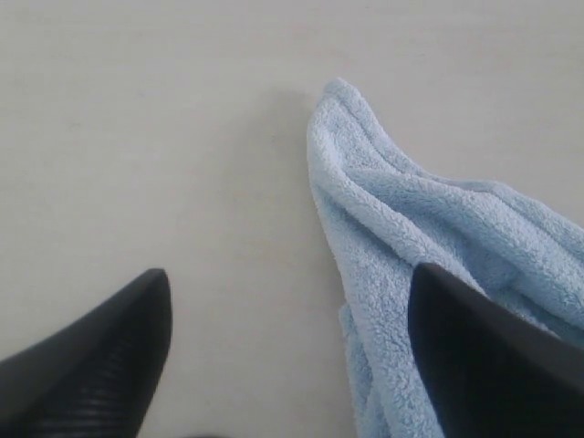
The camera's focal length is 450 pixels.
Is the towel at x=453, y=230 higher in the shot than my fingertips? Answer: Yes.
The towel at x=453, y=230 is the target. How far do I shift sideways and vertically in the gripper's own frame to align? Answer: It's 10.2 centimeters right and 4.8 centimeters down.
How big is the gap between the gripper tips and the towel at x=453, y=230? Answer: Close to 19.6 centimeters.
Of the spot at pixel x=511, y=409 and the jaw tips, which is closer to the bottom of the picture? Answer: The spot at pixel x=511, y=409 is closer to the bottom edge than the jaw tips.
